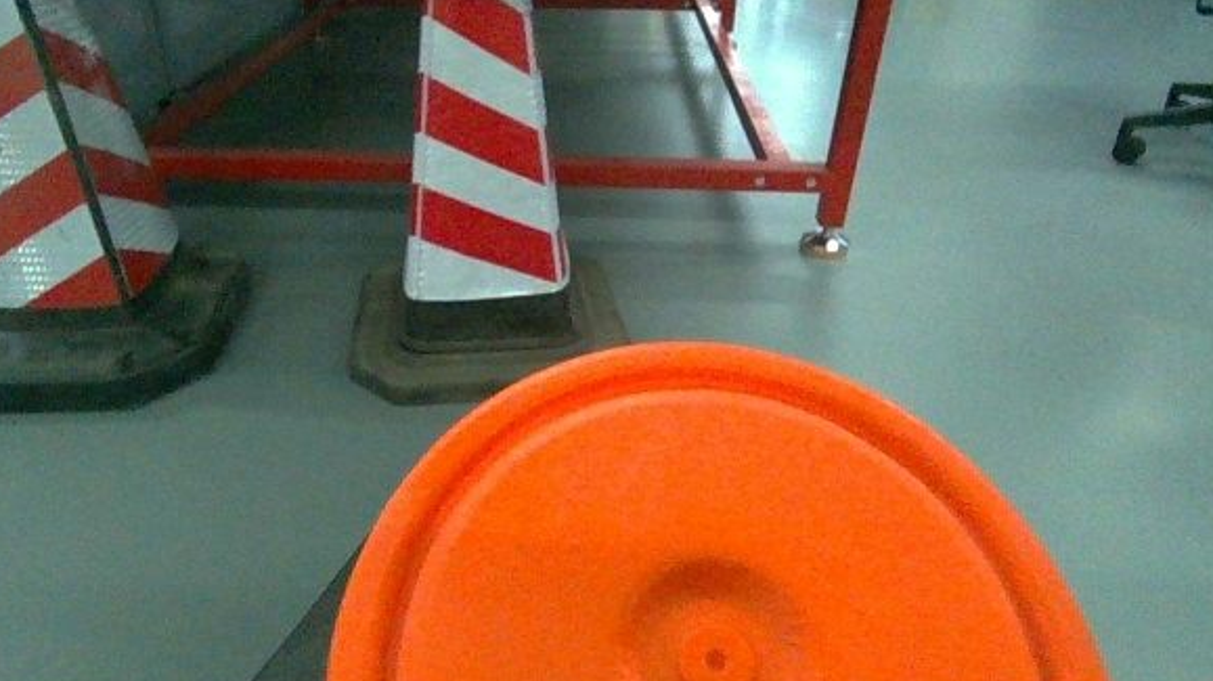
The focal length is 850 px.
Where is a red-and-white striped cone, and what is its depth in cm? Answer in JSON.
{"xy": [482, 130], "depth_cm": 98.4}
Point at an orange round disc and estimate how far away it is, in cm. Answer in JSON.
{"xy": [715, 594], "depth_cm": 6.9}
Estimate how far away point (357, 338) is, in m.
1.118
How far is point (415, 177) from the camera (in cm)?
100.3
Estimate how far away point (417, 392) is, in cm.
103.6
